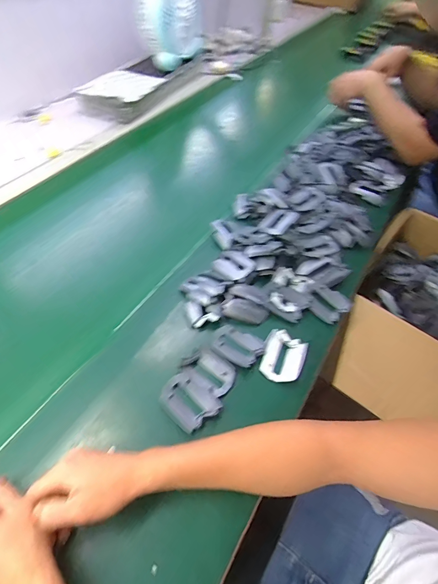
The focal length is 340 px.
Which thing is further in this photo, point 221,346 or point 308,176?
point 308,176

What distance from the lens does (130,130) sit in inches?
35.07

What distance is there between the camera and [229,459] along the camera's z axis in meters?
0.373

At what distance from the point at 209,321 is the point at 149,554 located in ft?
0.998

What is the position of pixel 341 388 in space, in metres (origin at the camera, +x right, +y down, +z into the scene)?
(0.221, 0.174, 0.609)

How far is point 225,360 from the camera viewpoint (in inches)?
19.99

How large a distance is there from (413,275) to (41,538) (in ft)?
2.800

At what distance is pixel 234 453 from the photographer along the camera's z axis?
37.6 centimetres

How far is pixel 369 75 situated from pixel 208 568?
3.521 ft

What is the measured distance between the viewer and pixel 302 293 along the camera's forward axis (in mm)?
596

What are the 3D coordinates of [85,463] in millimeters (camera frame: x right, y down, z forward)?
(-141, 181, 357)

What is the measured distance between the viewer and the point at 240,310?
22.09 inches

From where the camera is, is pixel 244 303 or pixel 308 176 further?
pixel 308 176

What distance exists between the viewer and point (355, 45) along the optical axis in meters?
1.488

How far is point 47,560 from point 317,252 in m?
0.583

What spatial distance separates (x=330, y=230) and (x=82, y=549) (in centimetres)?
64.2

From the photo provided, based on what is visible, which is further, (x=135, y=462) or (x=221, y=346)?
(x=221, y=346)

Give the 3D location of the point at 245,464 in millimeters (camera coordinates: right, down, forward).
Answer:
(30, 194, 378)

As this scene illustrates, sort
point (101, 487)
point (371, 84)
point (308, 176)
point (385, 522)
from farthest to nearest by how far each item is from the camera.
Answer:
point (371, 84) > point (308, 176) > point (385, 522) > point (101, 487)

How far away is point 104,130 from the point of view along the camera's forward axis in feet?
2.919

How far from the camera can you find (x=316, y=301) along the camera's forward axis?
1.915 feet

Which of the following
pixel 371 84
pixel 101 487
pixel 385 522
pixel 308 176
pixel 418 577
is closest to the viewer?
pixel 101 487

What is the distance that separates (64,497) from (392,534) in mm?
425
